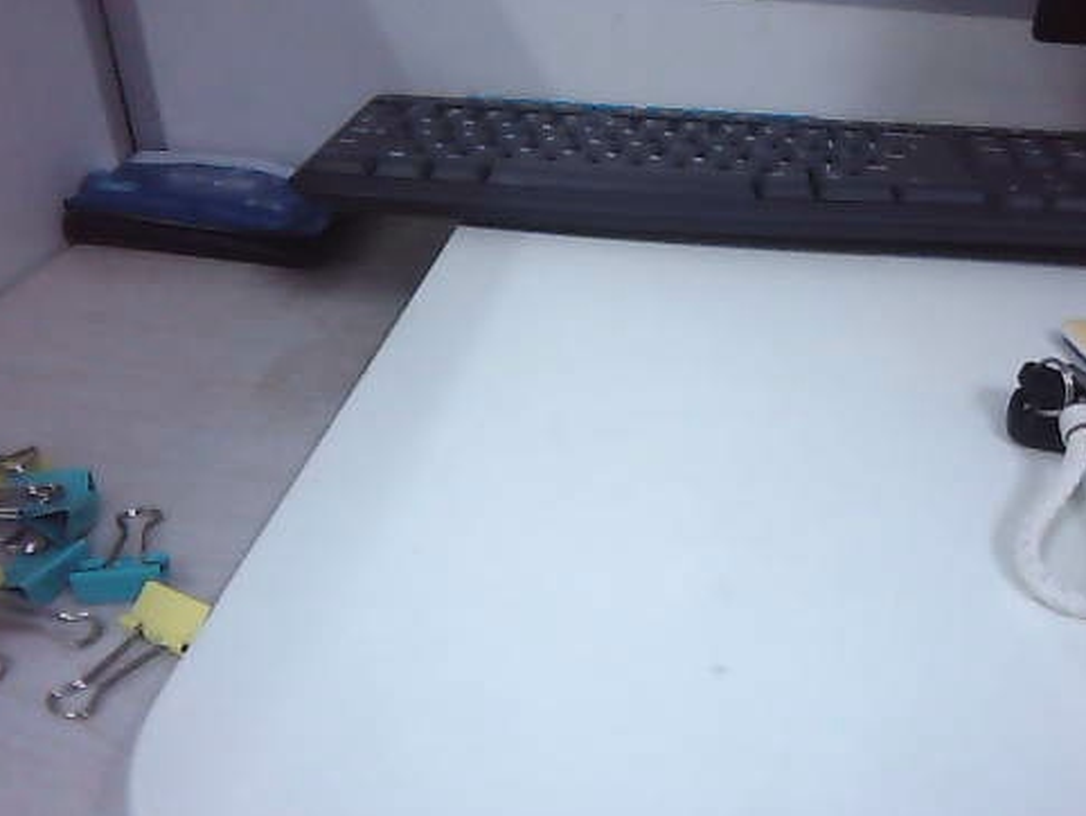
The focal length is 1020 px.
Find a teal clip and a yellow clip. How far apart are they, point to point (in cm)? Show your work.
Teal clip: at (111, 580), depth ≈ 31.8 cm
Yellow clip: at (170, 616), depth ≈ 30.5 cm
Offset in the image plane ≈ 2.6 cm
Depth offset = 31.8 - 30.5 = 1.3 cm
Distance = sqrt(offset in the image plane^2 + depth offset^2) = sqrt(2.6^2 + 1.3^2) = 2.9 cm
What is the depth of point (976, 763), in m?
0.217
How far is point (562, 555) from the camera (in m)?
0.264
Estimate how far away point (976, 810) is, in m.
0.207
